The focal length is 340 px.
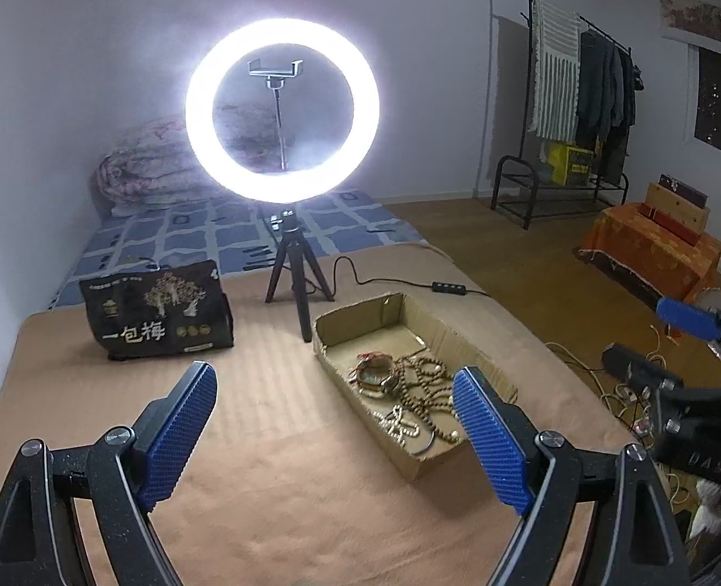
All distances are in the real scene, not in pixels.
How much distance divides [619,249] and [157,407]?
1.840 metres

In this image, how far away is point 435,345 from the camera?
502 millimetres

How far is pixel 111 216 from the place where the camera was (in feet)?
3.203

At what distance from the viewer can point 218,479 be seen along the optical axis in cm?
31.9

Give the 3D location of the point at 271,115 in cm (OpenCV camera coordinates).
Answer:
(-30.8, -63.0, 105.3)

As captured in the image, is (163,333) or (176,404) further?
(163,333)

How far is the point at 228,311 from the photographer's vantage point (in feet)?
1.622

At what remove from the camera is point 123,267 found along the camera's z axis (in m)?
0.713

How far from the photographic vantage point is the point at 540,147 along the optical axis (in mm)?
1957

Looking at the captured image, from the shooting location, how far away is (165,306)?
17.44 inches

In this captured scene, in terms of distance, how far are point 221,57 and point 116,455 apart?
43.5cm

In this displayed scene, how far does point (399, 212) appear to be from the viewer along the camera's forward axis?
1.898 meters

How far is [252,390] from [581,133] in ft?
8.432

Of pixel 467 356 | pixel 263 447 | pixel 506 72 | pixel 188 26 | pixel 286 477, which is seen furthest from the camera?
pixel 506 72

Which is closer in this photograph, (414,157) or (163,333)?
(163,333)

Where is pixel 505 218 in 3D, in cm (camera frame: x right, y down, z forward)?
(90.0, -44.4, 191.0)

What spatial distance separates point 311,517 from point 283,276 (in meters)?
0.484

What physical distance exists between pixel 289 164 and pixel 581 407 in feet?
1.848

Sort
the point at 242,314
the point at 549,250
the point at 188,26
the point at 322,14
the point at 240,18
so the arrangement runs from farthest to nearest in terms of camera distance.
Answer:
the point at 549,250, the point at 322,14, the point at 240,18, the point at 188,26, the point at 242,314

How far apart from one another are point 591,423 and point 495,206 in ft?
6.124

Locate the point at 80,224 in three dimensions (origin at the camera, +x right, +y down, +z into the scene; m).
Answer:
(-0.890, -0.212, 0.789)

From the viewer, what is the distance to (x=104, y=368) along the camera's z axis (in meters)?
0.423
